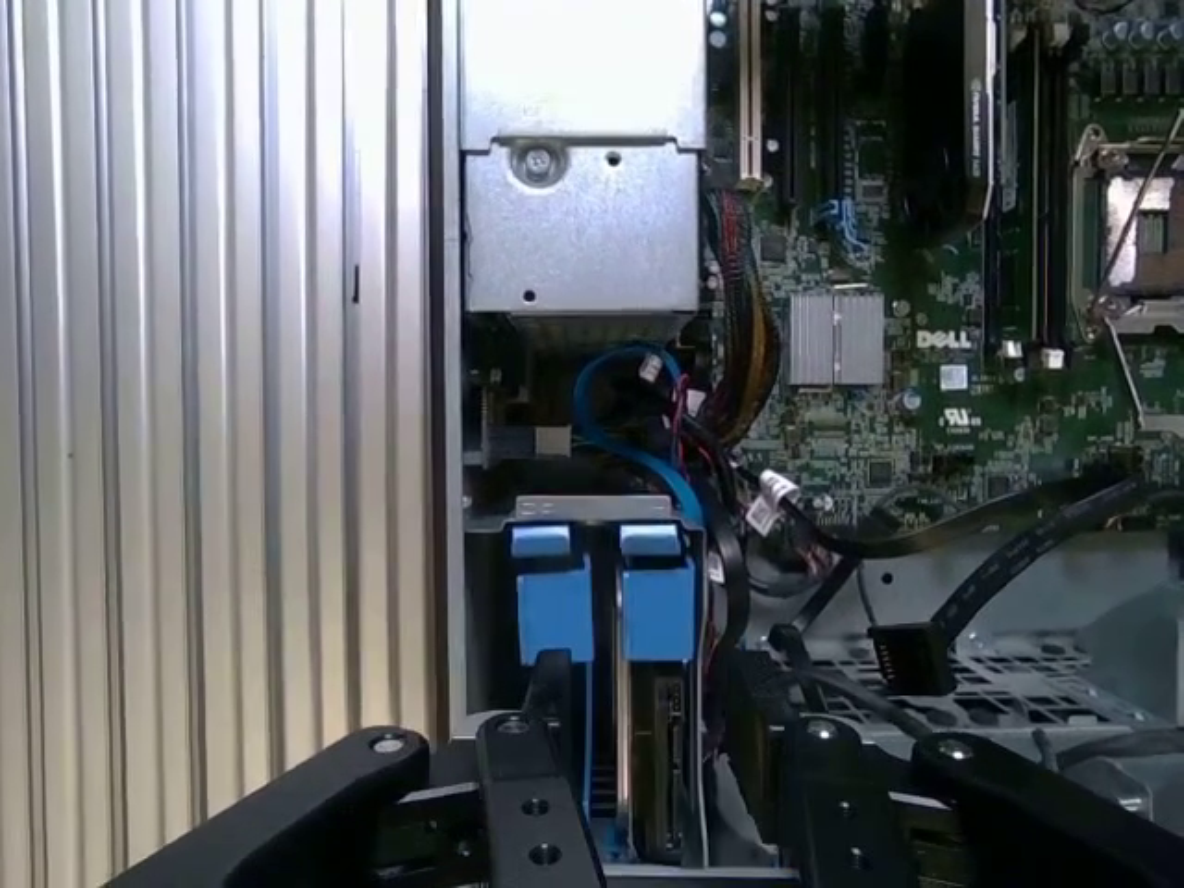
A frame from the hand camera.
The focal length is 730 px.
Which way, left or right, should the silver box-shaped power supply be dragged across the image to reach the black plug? right
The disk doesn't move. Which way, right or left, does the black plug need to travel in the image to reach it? left
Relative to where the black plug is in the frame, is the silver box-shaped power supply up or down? up
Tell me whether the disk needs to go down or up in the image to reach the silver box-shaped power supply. up
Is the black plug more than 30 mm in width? No.
